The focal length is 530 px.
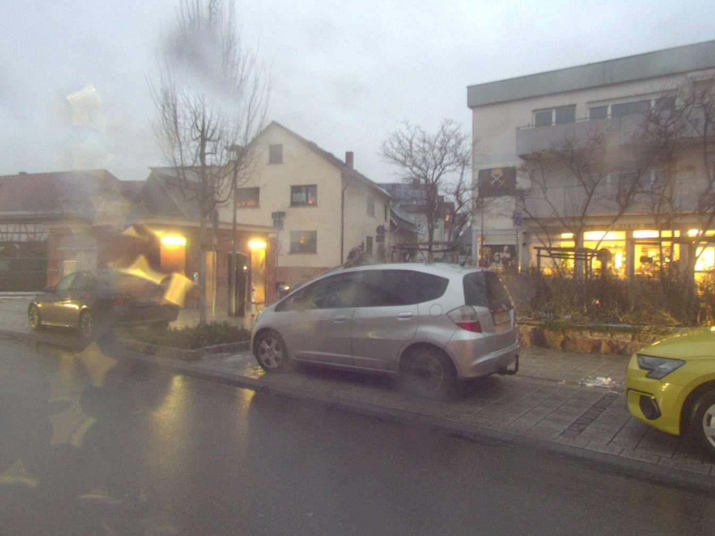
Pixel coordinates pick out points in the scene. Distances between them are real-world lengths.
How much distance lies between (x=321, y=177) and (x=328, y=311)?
24537 millimetres

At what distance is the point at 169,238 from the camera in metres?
17.3

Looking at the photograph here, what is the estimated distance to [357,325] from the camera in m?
6.50

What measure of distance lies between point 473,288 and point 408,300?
1.56 metres

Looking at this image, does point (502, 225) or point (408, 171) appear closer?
point (408, 171)

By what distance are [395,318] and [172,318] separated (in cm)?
633

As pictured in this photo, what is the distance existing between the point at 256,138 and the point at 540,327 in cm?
609

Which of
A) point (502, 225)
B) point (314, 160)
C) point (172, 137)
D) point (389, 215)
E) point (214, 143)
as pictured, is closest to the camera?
point (172, 137)

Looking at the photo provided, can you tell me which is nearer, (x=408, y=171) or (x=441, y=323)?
(x=441, y=323)

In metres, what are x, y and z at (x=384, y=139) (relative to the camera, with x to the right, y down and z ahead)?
(0.60, -2.73, 11.57)

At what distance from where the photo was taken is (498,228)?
26.5 metres

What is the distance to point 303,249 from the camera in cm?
3281

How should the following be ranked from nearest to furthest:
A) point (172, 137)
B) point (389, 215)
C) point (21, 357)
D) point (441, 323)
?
point (441, 323), point (21, 357), point (172, 137), point (389, 215)

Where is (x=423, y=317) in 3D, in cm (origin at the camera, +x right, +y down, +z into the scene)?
(74, 53, 602)

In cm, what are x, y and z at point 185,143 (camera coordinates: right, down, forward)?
(-329, -233, 993)

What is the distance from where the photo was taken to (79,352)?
10061mm

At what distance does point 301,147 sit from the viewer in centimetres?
3110

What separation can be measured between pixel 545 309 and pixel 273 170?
2309 cm

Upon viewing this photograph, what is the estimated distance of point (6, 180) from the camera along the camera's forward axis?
54.1 m

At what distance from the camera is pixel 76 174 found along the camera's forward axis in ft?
167

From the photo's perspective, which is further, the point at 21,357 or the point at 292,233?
the point at 292,233

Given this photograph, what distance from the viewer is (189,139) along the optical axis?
32.4ft

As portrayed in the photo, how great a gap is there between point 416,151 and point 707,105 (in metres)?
5.00
